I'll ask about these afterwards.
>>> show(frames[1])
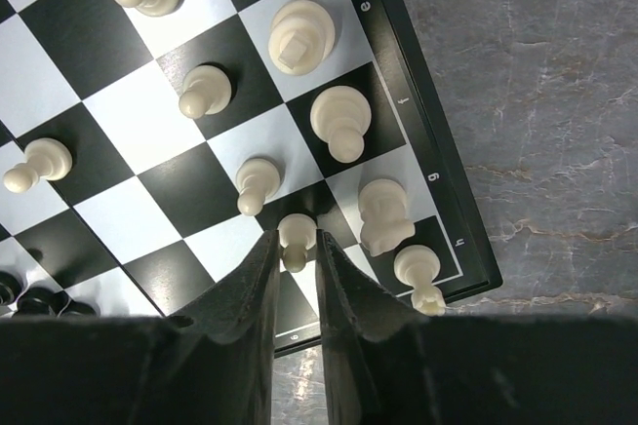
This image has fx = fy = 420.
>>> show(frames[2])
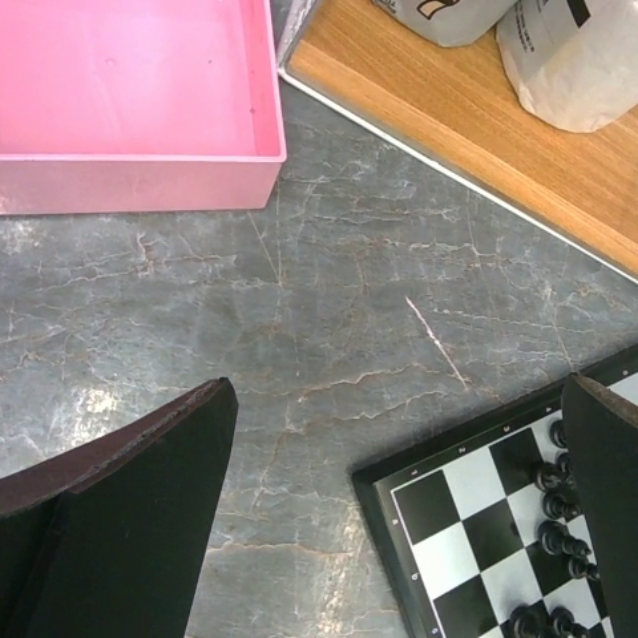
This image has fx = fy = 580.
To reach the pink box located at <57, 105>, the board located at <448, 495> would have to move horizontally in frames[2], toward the left.
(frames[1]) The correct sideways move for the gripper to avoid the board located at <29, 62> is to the right.
